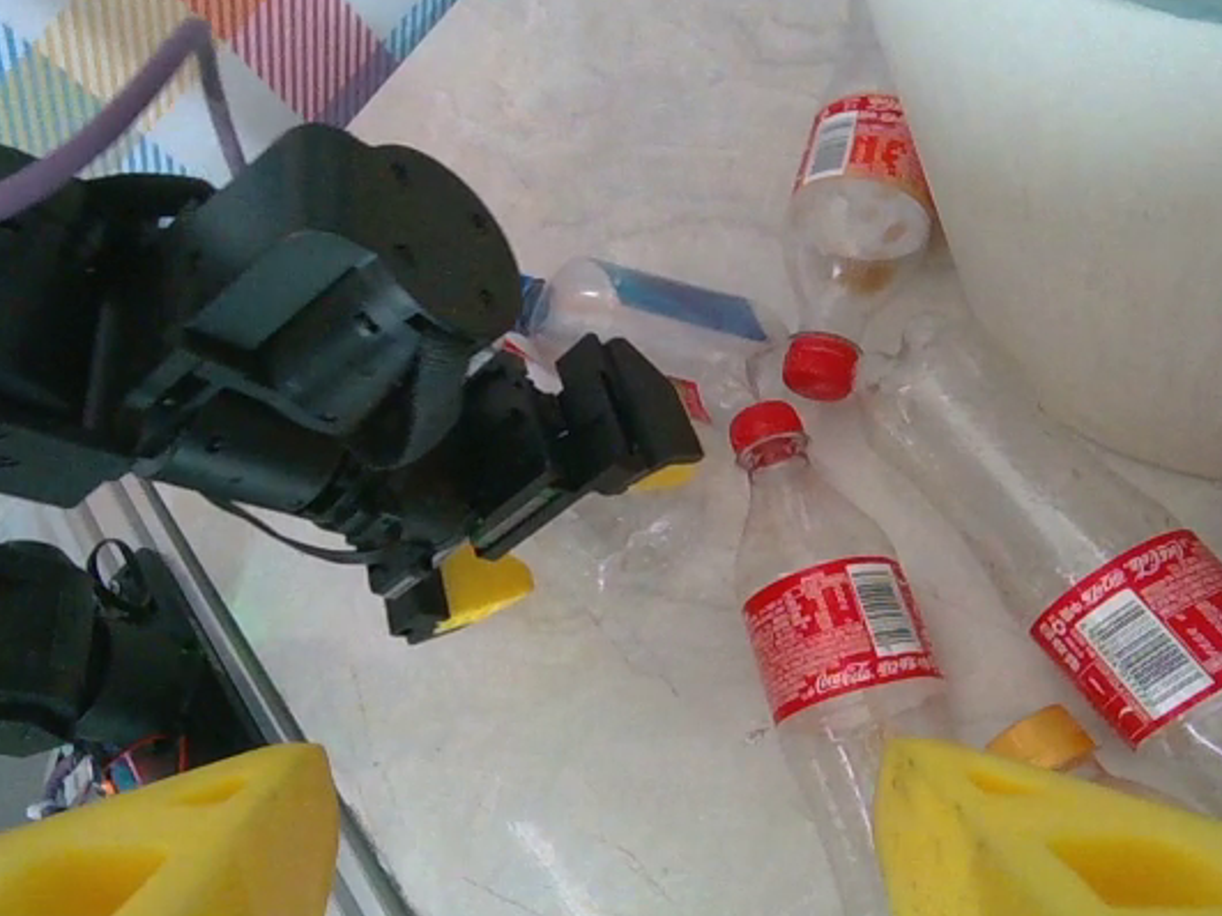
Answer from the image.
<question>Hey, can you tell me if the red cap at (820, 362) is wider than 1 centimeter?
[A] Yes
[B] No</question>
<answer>[A] Yes</answer>
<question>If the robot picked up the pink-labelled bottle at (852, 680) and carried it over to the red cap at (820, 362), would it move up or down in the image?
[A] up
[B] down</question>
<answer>[A] up</answer>
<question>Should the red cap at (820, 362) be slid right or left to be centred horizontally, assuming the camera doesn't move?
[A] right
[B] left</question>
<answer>[B] left</answer>
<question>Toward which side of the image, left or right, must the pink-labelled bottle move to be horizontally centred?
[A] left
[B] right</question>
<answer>[A] left</answer>
